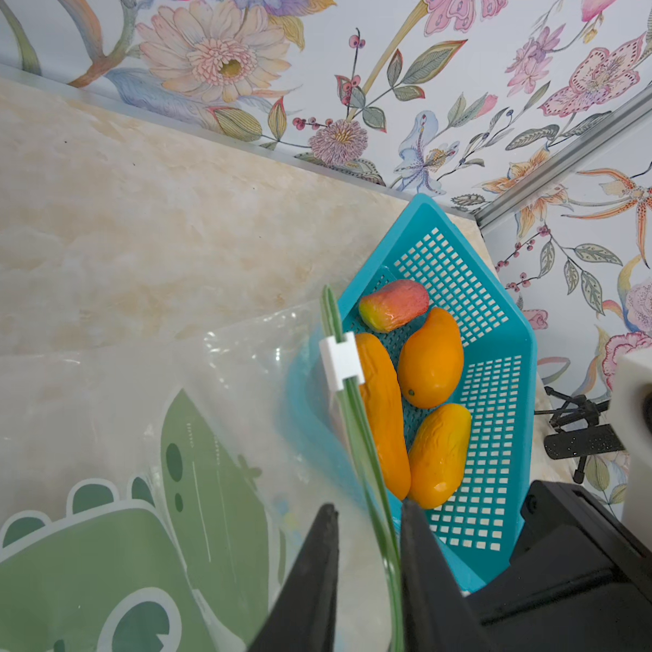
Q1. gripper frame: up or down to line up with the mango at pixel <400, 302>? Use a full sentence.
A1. For pointing at the mango at pixel <400, 302>, the required vertical shift in the end effector's frame is down.

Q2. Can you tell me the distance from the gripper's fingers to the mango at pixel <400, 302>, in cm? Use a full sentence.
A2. The mango at pixel <400, 302> sits 36.3cm from the gripper's fingertips.

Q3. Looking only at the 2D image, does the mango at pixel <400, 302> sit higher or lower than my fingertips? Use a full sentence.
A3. In the 2D image, the mango at pixel <400, 302> appears higher than the fingertips.

